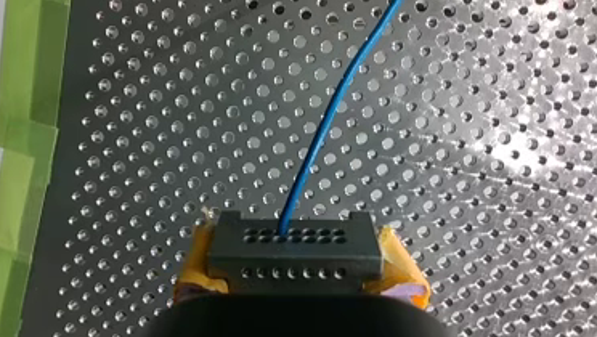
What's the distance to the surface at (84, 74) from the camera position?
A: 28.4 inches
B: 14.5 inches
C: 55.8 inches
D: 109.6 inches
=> B
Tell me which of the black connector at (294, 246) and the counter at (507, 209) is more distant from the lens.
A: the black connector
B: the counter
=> B
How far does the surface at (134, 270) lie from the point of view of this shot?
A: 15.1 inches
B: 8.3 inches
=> A
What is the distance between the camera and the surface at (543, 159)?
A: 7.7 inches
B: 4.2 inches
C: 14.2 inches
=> C
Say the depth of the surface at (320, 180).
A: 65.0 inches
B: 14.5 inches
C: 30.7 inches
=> B
